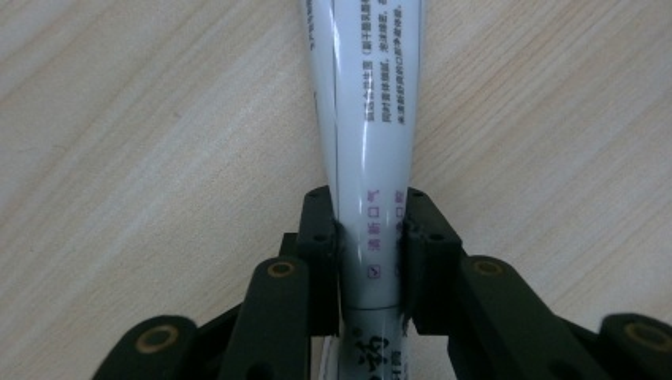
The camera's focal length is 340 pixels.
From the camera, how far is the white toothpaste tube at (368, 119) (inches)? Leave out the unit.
3.1

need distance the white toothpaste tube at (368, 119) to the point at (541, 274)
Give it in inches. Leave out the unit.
3.2

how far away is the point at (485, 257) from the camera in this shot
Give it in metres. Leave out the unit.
0.073

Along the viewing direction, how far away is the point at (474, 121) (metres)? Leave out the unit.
0.110

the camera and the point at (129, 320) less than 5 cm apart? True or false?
False

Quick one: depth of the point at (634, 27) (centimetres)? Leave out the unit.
10.9

